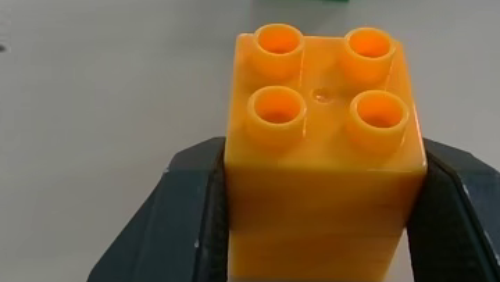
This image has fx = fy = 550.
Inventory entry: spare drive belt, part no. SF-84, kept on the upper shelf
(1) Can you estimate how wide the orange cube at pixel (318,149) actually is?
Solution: 0.031 meters
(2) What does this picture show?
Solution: It shows an orange toy brick between the dark jaws of a gripper, over a plain grey surface.
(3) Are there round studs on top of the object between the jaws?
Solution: Yes, four hollow ones.
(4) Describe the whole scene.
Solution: An orange toy building brick with hollow round studs sits between two dark gripper jaws. Behind it is a plain light grey surface. A bit of something green shows at the top edge of the photo.
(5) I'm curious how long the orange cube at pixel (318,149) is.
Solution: 0.045 meters
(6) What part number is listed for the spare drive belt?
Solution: The part number listed is SF-84.
